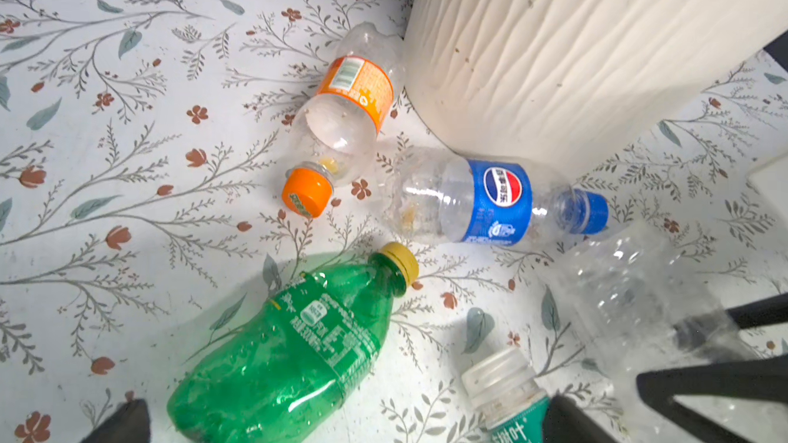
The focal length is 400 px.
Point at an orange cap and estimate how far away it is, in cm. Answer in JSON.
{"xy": [306, 193], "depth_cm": 25.1}
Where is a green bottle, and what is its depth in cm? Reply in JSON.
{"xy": [267, 387], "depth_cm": 19.5}
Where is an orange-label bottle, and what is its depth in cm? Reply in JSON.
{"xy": [357, 78], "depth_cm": 28.3}
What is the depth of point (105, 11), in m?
0.352
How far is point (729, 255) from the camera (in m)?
0.343
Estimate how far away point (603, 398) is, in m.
0.266
